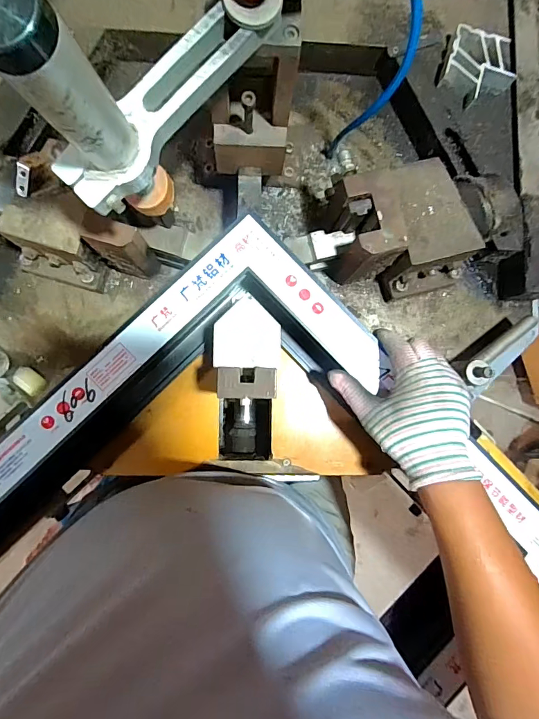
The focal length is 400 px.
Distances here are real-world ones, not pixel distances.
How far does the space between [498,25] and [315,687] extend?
0.682 meters

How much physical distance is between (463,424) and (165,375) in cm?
33.1

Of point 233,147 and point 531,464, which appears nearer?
point 233,147

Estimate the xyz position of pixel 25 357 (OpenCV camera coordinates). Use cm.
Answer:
(-28.3, -0.3, 46.7)

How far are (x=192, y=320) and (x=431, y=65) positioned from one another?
1.385 ft

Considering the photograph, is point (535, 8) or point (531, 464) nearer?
point (535, 8)

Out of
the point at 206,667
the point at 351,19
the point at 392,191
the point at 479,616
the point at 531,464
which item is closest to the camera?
the point at 206,667

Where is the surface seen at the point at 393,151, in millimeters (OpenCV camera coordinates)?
(161, -271, 524)

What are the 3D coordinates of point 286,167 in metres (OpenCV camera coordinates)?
(0.021, -0.233, 0.490)

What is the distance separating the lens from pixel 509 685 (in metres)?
0.307

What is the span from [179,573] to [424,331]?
1.336 feet

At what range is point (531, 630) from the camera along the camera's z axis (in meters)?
0.320

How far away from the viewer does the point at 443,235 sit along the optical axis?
1.391ft

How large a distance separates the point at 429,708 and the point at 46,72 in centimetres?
34.4

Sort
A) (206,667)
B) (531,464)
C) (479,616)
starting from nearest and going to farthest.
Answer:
(206,667) → (479,616) → (531,464)

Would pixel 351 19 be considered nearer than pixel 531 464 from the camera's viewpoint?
Yes

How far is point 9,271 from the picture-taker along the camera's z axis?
0.489 meters

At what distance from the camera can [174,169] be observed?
505 millimetres

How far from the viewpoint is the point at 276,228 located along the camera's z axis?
507 mm

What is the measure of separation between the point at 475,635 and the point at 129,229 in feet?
1.500

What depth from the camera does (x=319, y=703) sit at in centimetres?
18.5

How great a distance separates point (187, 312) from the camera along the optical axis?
41.9cm

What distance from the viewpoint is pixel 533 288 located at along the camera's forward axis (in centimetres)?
47.7
